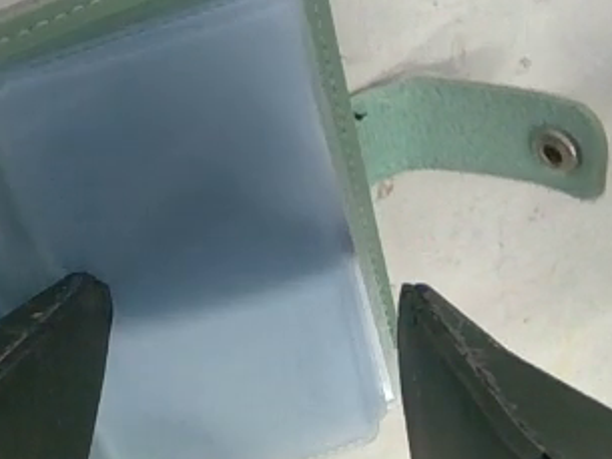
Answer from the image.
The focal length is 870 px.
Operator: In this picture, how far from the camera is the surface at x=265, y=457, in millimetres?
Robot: 182 millimetres
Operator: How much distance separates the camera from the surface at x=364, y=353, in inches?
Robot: 6.9 inches
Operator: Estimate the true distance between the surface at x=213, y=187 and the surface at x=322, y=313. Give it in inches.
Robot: 1.4 inches
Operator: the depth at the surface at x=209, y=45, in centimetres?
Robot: 13.8 centimetres
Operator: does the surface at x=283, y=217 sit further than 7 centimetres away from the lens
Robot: yes
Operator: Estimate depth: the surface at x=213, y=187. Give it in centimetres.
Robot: 14.9 centimetres
